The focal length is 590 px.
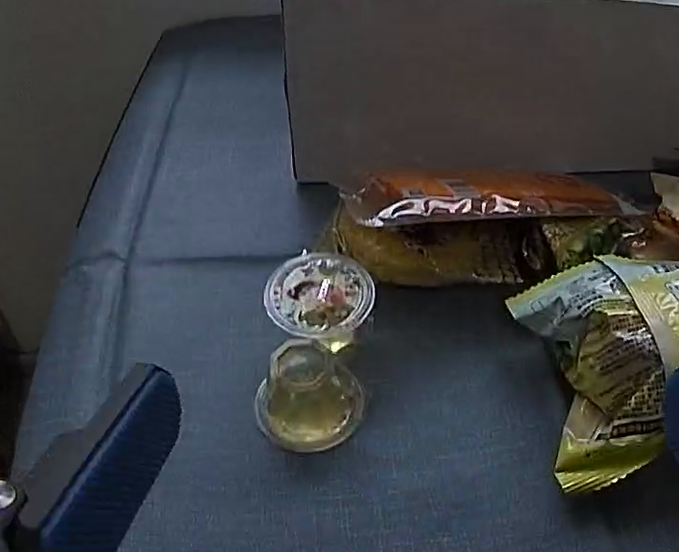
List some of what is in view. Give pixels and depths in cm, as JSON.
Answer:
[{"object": "green-yellow bag", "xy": [619, 340], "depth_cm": 20.2}, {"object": "orange pack", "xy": [485, 196], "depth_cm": 26.0}, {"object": "white box", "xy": [513, 81], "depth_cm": 29.3}]

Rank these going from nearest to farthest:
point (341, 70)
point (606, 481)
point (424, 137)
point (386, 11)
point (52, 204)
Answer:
point (606, 481)
point (386, 11)
point (341, 70)
point (424, 137)
point (52, 204)

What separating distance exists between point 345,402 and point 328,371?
0.059ft

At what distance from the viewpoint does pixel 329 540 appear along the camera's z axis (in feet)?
0.692

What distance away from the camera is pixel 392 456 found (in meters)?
0.233

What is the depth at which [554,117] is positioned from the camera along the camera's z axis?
0.311 meters

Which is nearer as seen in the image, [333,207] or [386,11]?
[386,11]

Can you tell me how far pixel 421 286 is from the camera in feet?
0.955

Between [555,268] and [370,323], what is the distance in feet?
0.296

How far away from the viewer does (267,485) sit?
227 mm

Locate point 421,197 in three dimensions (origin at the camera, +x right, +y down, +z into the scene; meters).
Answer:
(0.036, -0.034, 0.254)

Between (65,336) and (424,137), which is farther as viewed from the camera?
(424,137)

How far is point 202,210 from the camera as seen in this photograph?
0.335 m

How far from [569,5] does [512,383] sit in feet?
0.619

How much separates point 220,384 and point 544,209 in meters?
0.170

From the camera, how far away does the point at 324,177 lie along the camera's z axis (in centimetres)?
34.4

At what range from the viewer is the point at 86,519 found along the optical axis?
8.2 cm

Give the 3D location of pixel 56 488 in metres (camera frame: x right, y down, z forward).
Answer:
(-0.045, 0.034, 0.080)
